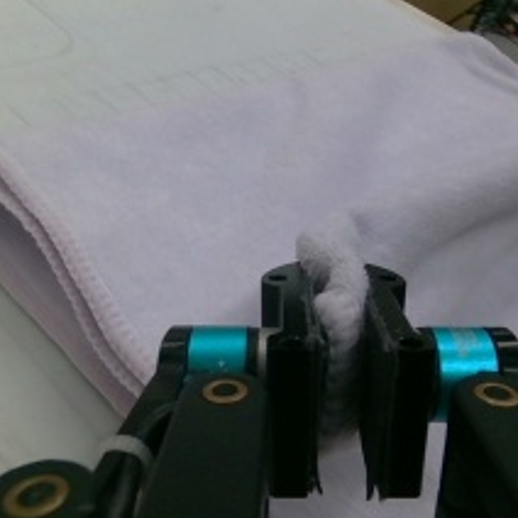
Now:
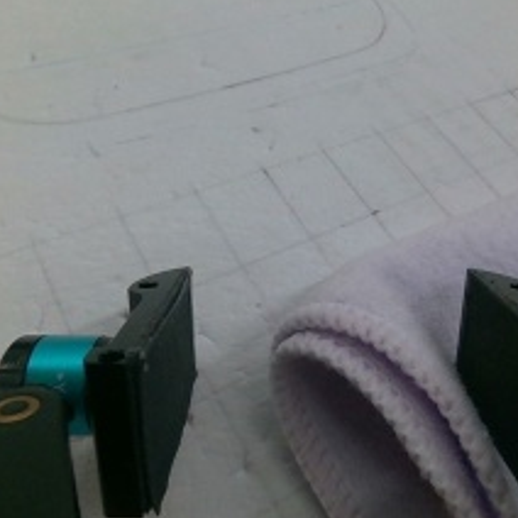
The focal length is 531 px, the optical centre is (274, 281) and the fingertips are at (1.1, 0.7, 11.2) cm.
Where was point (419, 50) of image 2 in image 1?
[95, 58]
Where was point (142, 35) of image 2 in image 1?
out of view
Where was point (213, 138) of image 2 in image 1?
out of view
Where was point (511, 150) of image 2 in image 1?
[151, 106]
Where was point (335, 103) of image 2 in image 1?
[26, 85]
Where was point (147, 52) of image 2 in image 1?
out of view
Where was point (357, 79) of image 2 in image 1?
[45, 73]
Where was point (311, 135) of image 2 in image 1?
[4, 102]
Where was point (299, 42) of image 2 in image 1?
[1, 53]
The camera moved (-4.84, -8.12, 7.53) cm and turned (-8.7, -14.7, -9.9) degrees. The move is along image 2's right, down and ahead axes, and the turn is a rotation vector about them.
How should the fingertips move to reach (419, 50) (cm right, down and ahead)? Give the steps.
In image 1: (95, 58)
Lens distortion: small
Corrected for the turn = (95, 58) rotated by (8.7, 14.7, 9.9) degrees = (278, -49)
Parallax in x = 278 − 419 = -141 px
Pixels from centre = 278 − 274 = 4 px
Depth = (focal length × move right − pixels from centre × move ahead) ÷ parallax = (531 × (-4.84) − 4 × 7.53) ÷ (-141) = (-2570.04 − 30.12) ÷ (-141) = -2600.16 ÷ (-141) = 18.4 cm
Right of the camera = (x − centre x) × depth ÷ focal length = (419 − 274) × 18.4 ÷ 531 = 5.0 cm
Down from the camera = (y − centre y) × depth ÷ focal length = (50 − 281) × 18.4 ÷ 531 = -8.0 cm
Offset = (right, down, depth) − fingertips = (5.0, -8.0, 18.4) − (1.1, 0.7, 11.2) = (3.9, -8.7, 7.2) cm
Between the fingers? no
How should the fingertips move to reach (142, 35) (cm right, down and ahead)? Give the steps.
In image 1: out of view, so can't triangulate
Depth ≈ 15.9 cm
Right of the camera = (x − centre x) × depth ÷ focal length = (142 − 274) × 15.9 ÷ 531 = -4.0 cm
Down from the camera = (y − centre y) × depth ÷ focal length = (35 − 281) × 15.9 ÷ 531 = -7.4 cm
Offset = (right, down, depth) − fingertips = (-4.0, -7.4, 15.9) − (1.1, 0.7, 11.2) = (-5.1, -8.1, 4.7) cm
Between the fingers? no
